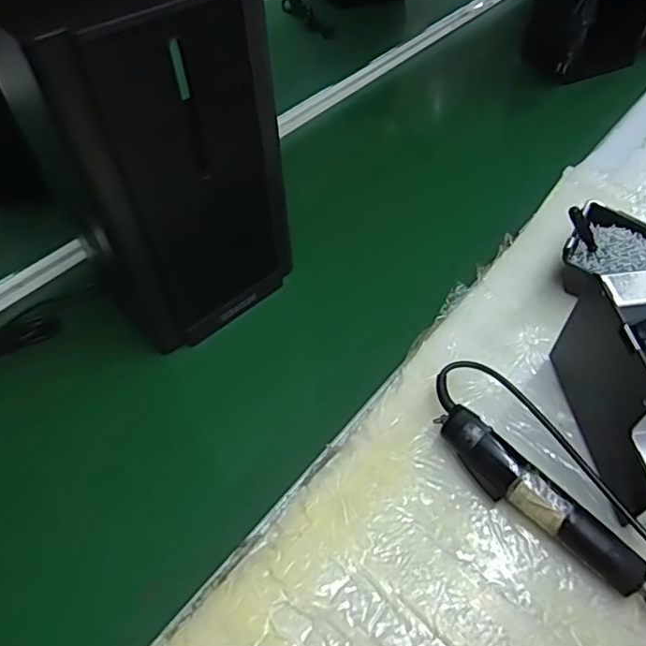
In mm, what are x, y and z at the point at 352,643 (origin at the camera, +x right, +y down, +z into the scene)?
(24, 245, 436)

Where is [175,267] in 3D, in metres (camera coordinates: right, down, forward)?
(-0.145, -0.057, 0.565)

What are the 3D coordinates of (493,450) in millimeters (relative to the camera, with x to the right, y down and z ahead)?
(155, 114, 491)

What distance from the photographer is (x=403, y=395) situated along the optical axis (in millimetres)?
557

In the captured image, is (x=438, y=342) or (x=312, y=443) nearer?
(x=438, y=342)

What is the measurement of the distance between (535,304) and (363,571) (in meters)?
0.351

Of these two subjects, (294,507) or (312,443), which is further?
(312,443)

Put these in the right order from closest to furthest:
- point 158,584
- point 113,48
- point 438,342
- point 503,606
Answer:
point 113,48 → point 503,606 → point 438,342 → point 158,584

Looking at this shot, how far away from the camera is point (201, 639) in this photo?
445 millimetres

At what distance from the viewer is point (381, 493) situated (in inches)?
19.79

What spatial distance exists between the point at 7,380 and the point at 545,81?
39.49 inches

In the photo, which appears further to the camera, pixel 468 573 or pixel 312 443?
pixel 312 443

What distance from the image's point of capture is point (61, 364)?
739 millimetres

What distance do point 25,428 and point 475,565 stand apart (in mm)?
555

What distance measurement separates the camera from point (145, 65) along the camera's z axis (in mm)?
412

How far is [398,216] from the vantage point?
2.722ft

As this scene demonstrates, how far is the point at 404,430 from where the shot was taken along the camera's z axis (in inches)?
21.26

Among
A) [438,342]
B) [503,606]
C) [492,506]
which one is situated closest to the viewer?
[503,606]

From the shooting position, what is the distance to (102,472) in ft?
2.491

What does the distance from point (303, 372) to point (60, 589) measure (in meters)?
0.386

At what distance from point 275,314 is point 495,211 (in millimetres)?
350

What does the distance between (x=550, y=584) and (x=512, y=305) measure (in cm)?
29.9

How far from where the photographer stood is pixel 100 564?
0.730m
